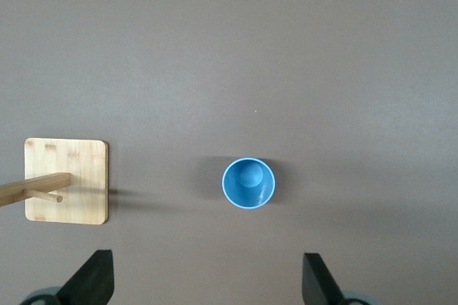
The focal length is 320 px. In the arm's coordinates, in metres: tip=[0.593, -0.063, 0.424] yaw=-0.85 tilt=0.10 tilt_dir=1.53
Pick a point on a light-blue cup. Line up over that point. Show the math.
Light-blue cup: pixel (248, 182)
Where the gripper would land: (241, 179)
Offset right in the picture ≈ 0.014 m
Offset up in the picture ≈ -0.005 m
Picture right, in the arm's axes = (cos(yaw), sin(yaw)) = (cos(-0.85), sin(-0.85)) = (0.660, -0.751)
Picture up, in the arm's axes = (-sin(yaw), cos(yaw)) = (0.751, 0.660)
Move = offset right × picture right + offset up × picture up = 0.014 × (0.660, -0.751) + (-0.005) × (0.751, 0.660) = (0.005, -0.014) m
New position = tip + move = (0.593, -0.063) + (0.005, -0.014) = (0.598, -0.077) m
Length of the move = √(0.005² + (-0.014)²) = 0.015 m
Lined up already (within 0.02 m)? 0.015 < 0.02, so yes
